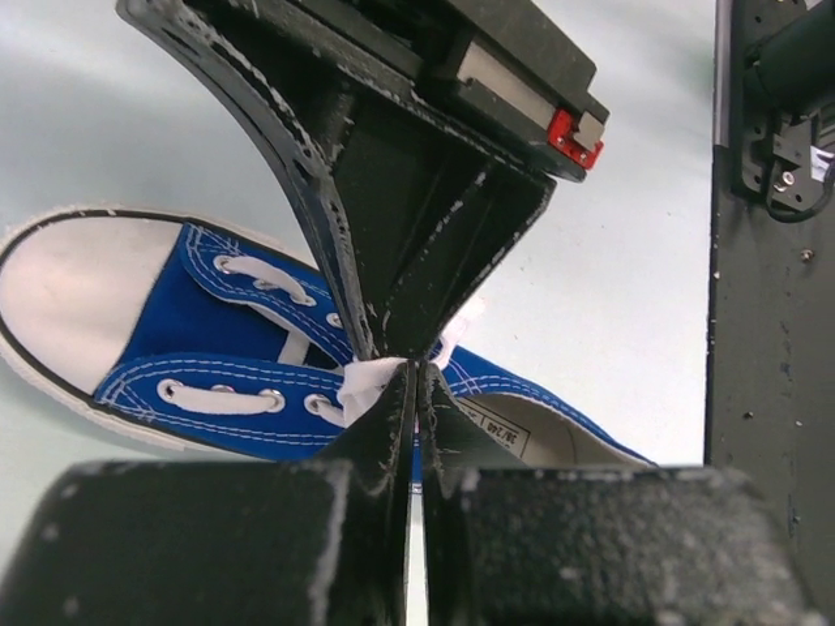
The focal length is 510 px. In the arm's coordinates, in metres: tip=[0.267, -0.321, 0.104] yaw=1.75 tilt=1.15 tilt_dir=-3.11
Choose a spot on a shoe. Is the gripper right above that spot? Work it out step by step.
Shoe: pixel (172, 326)
Where the gripper would land: (352, 402)
Gap right in the picture: about -0.073 m
Gap up in the picture: about 0.020 m
Picture right, in the arm's axes = (cos(yaw), sin(yaw)) = (cos(1.75), sin(1.75)) = (-0.178, 0.984)
Picture up, in the arm's axes = (-sin(yaw), cos(yaw)) = (-0.984, -0.178)
Move = gap right * picture right + gap up * picture up = -0.073 * (-0.178, 0.984) + 0.020 * (-0.984, -0.178) = (-0.007, -0.075) m
Target = tip + move = (0.267, -0.321) + (-0.007, -0.075) = (0.260, -0.396) m
Distance to move = sqrt((-0.007)^2 + (-0.075)^2) = 0.075 m
Lined up (within 0.02 m)? 0.075 >= 0.02, so no
